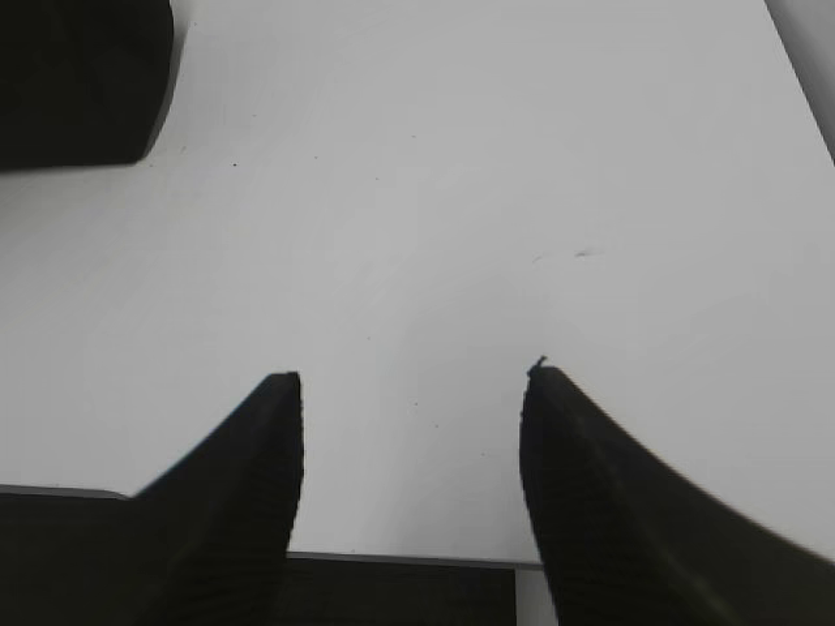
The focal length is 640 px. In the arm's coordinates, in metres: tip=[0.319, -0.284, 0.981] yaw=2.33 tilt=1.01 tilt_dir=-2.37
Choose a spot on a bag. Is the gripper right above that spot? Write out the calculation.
Bag: at (80, 80)
Spot straight below the gripper: (417, 589)
Offset right in the image ≈ -0.194 m
Offset up in the image ≈ 0.269 m
Image right, in the arm's axes = (cos(yaw), sin(yaw)) = (cos(2.33), sin(2.33)) = (-0.688, 0.725)
Image up, in the arm's axes = (-sin(yaw), cos(yaw)) = (-0.725, -0.688)
Move = offset right * image right + offset up * image up = -0.194 * (-0.688, 0.725) + 0.269 * (-0.725, -0.688) = (-0.062, -0.326) m
Goal = tip + move = (0.319, -0.284) + (-0.062, -0.326) = (0.257, -0.610) m
Length of the move = sqrt((-0.062)^2 + (-0.326)^2) = 0.332 m
Lined up (within 0.02 m)? 0.332 >= 0.02, so no
